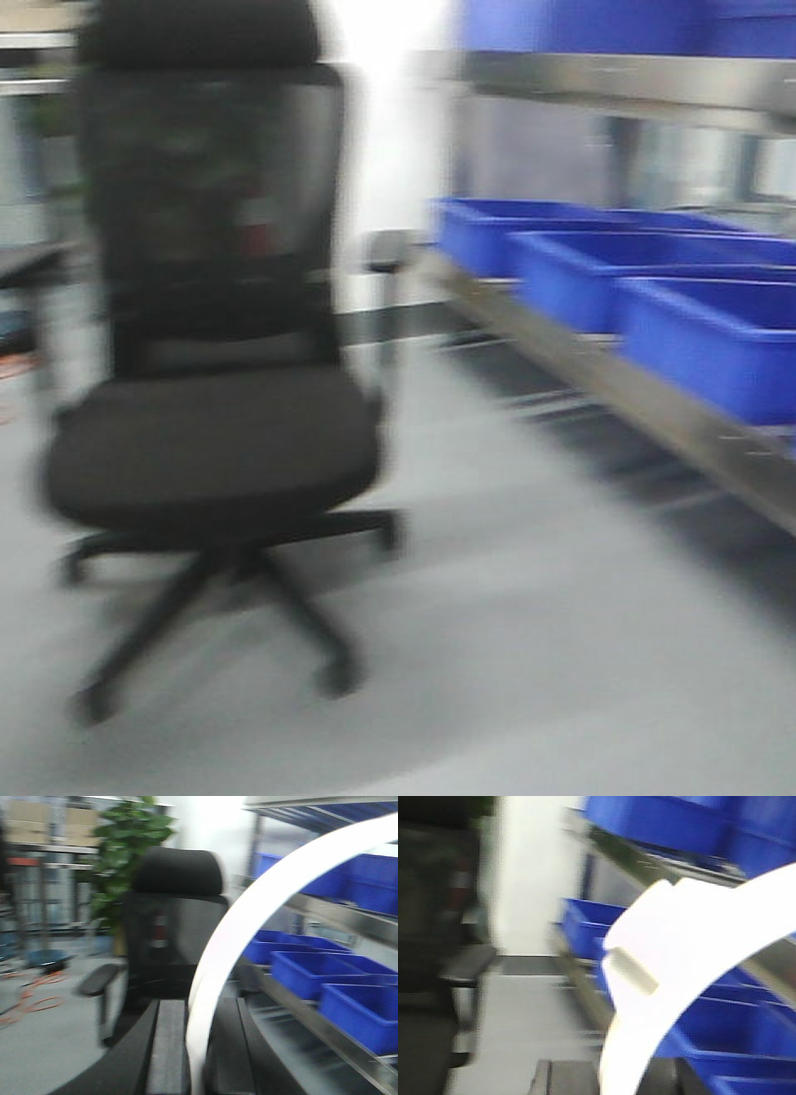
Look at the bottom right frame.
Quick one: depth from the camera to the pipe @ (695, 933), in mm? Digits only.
100

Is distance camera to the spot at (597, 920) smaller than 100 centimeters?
No

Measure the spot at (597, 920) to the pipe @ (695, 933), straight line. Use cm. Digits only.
229.8

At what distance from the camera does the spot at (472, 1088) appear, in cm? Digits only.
181.6

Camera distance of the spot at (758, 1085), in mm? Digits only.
1188

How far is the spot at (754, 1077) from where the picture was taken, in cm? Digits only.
132.8

